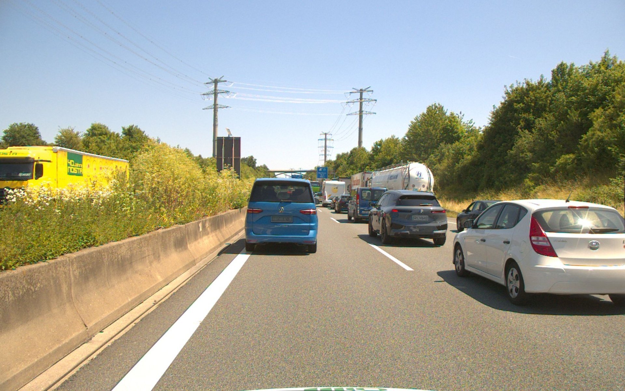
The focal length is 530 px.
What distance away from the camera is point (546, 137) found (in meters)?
48.4

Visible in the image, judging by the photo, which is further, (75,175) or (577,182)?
(577,182)

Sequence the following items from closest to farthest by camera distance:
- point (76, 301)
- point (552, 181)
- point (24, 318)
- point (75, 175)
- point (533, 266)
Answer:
point (24, 318) → point (76, 301) → point (533, 266) → point (75, 175) → point (552, 181)

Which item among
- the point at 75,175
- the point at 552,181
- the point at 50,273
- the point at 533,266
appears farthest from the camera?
the point at 552,181

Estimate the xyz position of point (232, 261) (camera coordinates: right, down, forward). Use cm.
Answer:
(-187, 145, 1152)

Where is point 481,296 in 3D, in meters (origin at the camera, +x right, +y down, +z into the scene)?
(2.53, 1.53, 8.09)

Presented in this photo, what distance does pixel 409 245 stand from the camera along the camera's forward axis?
16.1 meters

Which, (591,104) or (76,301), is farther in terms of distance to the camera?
(591,104)

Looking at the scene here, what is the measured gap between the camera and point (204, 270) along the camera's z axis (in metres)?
10.4

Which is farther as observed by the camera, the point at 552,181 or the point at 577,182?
the point at 552,181

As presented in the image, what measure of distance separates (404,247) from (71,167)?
79.4 ft

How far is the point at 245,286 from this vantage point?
863 cm

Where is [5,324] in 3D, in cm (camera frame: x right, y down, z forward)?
(-254, 102, 427)

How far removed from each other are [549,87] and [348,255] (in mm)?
46031

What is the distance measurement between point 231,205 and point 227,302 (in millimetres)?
13989

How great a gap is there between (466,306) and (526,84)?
161 feet

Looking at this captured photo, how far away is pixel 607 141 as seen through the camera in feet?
120

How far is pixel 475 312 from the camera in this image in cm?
696

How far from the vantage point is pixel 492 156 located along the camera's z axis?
53980mm

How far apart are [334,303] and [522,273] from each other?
2.69m

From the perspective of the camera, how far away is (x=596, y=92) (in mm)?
41530

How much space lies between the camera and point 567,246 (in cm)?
701

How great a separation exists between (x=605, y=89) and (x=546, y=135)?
7.65 metres
